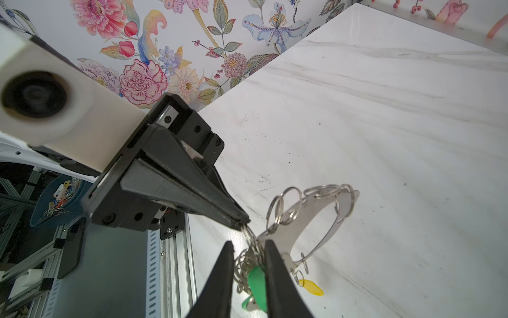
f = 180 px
Should you shift left or right to be lined up with the yellow tag located at (309, 285)?

Right, I think.

Tell me the along-axis distance from the gripper's tips to the yellow tag located at (309, 285). No need to be exact.

Close to 4in.

To point my fingers straight at the yellow tag located at (309, 285), up or down in my image?

Camera frame says down.

